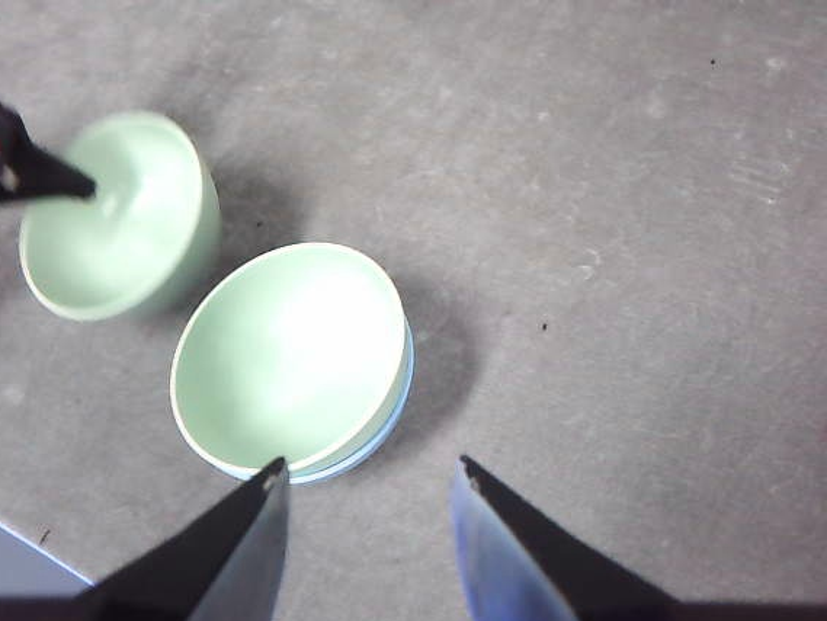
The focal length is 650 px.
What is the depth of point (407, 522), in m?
0.367
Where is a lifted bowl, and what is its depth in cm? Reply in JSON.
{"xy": [117, 218], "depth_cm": 47.0}
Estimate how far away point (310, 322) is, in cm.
40.4
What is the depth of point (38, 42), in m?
0.619
